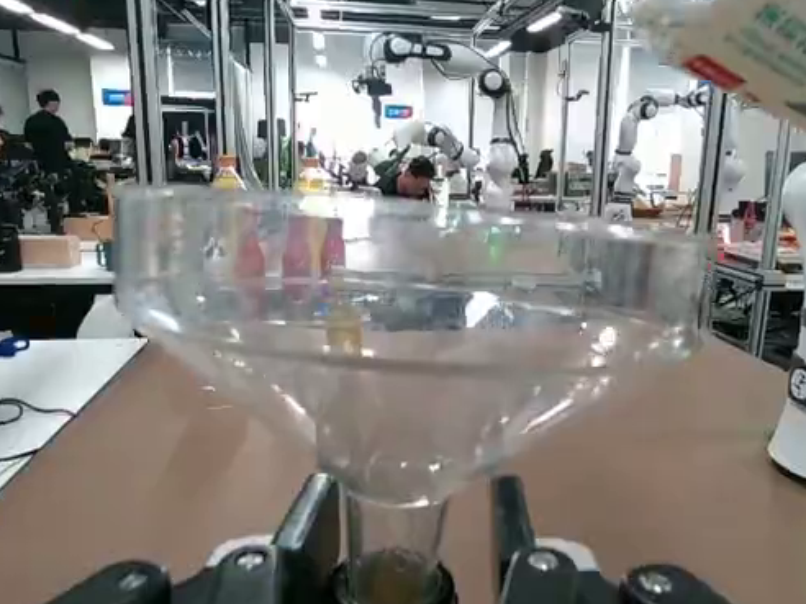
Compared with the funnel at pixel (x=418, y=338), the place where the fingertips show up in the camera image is lower.
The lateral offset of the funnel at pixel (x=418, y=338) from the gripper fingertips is 0.4 centimeters to the right.
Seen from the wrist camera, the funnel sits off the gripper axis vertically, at 5.2 centimeters up.
